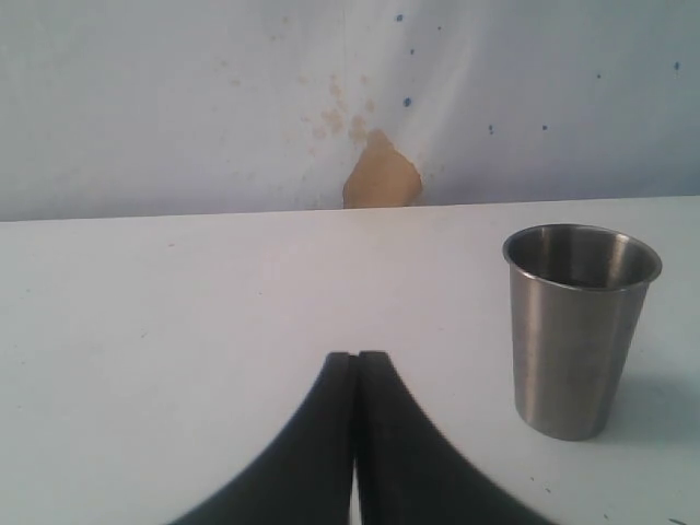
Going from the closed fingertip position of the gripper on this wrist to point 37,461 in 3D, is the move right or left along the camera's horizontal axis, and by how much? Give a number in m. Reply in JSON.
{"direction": "left", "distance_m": 0.211}

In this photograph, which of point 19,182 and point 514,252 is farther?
point 19,182

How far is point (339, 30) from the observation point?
680 millimetres

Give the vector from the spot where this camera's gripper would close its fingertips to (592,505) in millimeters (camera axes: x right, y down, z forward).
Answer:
(138, 122, 194)

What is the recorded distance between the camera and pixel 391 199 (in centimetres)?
77.7

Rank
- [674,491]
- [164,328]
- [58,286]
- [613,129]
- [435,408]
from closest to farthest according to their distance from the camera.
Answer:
[674,491]
[435,408]
[164,328]
[58,286]
[613,129]

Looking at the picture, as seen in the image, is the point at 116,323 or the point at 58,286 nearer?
the point at 116,323

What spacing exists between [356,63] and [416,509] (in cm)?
68.5

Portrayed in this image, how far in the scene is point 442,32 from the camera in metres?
0.678

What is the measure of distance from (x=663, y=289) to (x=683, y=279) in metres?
0.033

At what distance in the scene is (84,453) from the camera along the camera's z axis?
370 millimetres

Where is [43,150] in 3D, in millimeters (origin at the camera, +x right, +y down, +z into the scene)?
(-426, -123, 758)

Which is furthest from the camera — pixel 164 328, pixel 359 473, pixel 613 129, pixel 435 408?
pixel 613 129

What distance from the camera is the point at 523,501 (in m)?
0.318

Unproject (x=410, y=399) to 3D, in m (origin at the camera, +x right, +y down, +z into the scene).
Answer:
(0.011, 0.028, 0.092)

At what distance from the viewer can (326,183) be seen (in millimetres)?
769

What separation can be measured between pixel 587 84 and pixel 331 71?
331 mm

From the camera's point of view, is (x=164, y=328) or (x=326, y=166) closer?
(x=164, y=328)

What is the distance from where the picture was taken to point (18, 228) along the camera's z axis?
755 millimetres

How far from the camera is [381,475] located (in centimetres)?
7.2

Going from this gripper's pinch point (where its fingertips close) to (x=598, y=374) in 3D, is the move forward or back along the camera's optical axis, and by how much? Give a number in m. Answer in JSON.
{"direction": "forward", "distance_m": 0.207}

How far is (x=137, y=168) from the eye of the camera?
76.7 cm

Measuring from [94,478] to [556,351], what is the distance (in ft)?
0.990

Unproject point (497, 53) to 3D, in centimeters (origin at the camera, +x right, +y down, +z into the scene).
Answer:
(18.8, -23.5, 68.7)

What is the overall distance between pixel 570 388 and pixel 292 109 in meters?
0.518

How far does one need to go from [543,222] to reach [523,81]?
186 millimetres

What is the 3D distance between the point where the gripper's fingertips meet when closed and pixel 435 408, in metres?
0.291
